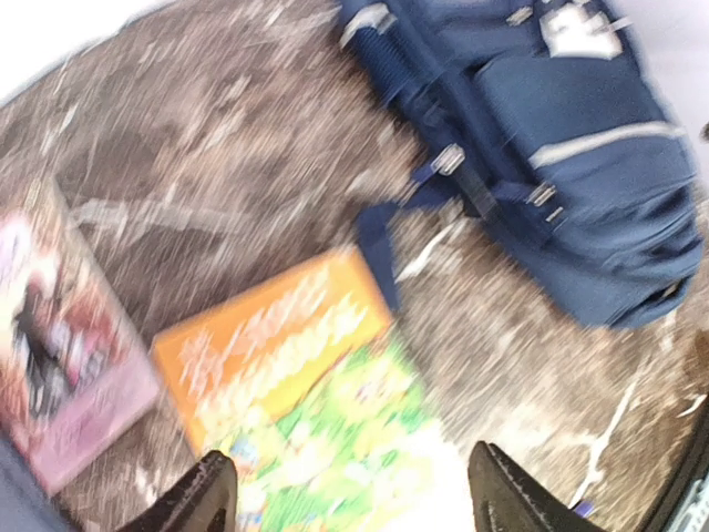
<question>What advance is still needed to bring the fingertips level with the pink book near [55, 354]? Roughly is fine. Tell me briefly.</question>
<answer>93 millimeters ahead.</answer>
<question>The gripper must shift which way to line up with the pink book near [55, 354], left or right? Tell me briefly.</question>
<answer>Left, I think.</answer>
